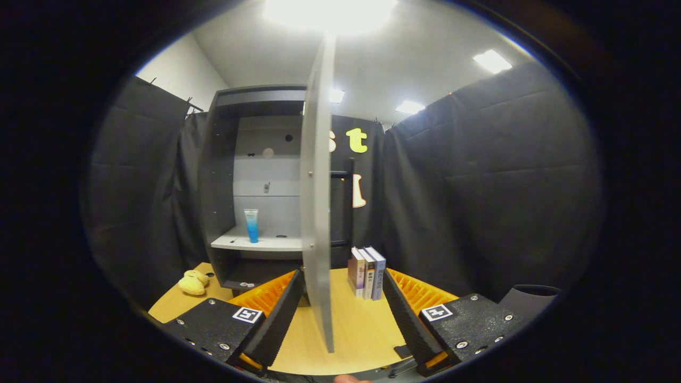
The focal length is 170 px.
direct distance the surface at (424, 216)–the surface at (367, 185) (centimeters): 52.7
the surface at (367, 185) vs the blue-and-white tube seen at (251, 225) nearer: blue-and-white tube seen at (251, 225)
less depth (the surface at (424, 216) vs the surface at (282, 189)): surface at (282, 189)
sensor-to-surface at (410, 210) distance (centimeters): 110.1
